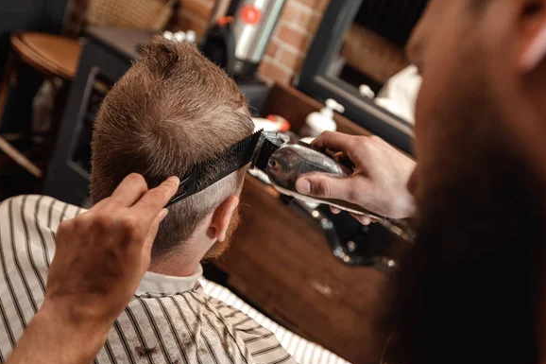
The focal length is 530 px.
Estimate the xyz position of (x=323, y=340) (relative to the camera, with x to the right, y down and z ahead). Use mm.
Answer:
(203, 636, 2143)

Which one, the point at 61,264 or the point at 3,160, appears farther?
the point at 3,160

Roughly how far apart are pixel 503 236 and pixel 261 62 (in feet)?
6.98

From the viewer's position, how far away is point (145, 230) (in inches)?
27.6

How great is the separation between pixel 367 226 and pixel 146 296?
1.11 metres

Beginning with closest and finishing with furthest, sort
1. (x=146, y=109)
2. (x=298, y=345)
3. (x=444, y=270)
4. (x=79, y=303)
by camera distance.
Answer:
(x=444, y=270), (x=79, y=303), (x=146, y=109), (x=298, y=345)

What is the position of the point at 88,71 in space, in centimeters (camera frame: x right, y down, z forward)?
(-77, -46, 222)

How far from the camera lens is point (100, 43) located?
2144 millimetres

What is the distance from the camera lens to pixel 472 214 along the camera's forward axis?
0.51 metres

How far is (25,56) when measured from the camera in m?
2.50

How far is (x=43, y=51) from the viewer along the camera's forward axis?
254 centimetres

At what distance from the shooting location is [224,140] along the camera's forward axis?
3.53 ft

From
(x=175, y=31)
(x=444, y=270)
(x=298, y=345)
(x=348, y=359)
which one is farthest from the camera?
(x=175, y=31)

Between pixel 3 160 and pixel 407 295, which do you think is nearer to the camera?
pixel 407 295

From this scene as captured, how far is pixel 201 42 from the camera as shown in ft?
7.38

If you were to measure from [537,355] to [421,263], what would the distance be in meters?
0.14

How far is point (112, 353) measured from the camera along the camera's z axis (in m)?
1.01

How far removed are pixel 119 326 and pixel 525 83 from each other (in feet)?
2.83

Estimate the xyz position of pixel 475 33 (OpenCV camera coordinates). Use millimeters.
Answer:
(194, -142, 512)

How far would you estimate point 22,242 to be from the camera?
1219 millimetres

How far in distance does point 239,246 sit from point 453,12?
176 centimetres

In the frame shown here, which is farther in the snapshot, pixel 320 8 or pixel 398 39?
pixel 398 39

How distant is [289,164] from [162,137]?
0.83ft
